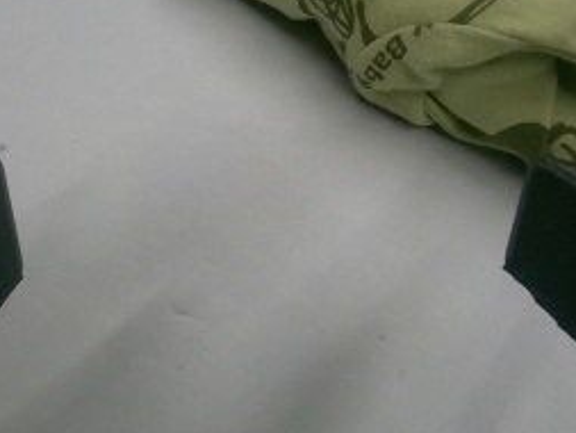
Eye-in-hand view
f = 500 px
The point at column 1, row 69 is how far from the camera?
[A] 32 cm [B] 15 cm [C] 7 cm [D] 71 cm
B
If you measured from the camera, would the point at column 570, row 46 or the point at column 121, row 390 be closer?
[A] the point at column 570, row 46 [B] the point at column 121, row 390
B
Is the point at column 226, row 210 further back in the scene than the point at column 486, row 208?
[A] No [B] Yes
A
